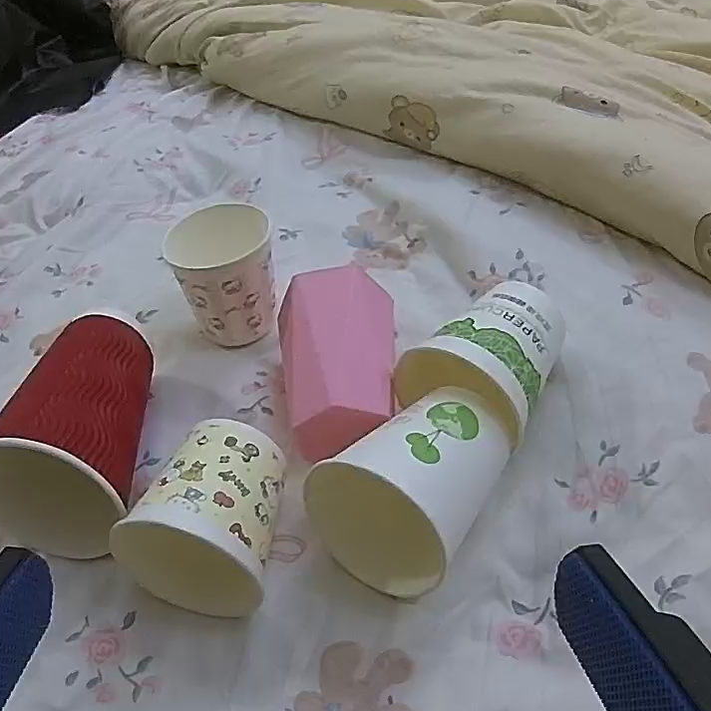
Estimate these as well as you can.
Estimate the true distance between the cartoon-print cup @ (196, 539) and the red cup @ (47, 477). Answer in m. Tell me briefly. As the crow flies, the cartoon-print cup @ (196, 539) to the red cup @ (47, 477) is 0.084 m.
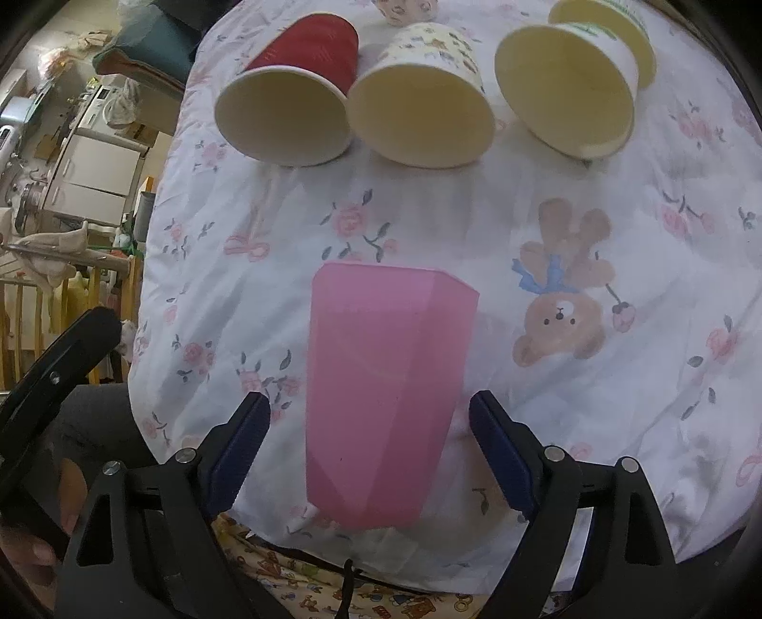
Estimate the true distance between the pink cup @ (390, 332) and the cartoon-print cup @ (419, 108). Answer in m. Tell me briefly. As the crow flies, the pink cup @ (390, 332) to the cartoon-print cup @ (419, 108) is 0.098 m.
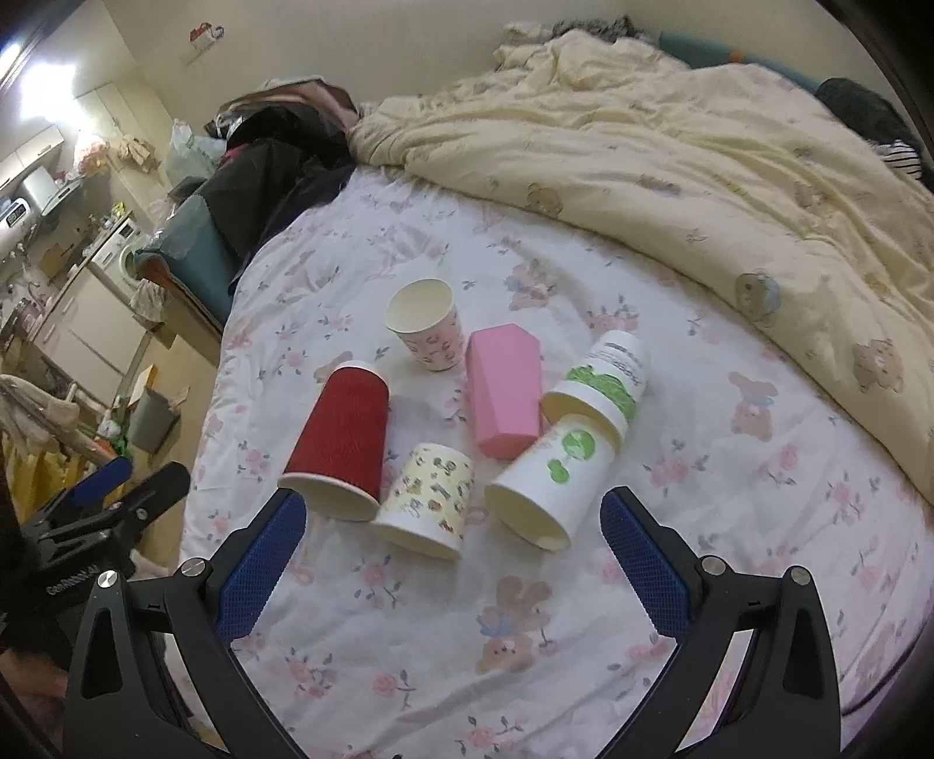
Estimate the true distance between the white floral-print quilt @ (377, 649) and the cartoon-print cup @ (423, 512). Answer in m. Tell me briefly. As the crow flies, the white floral-print quilt @ (377, 649) to the cartoon-print cup @ (423, 512) is 0.132 m.
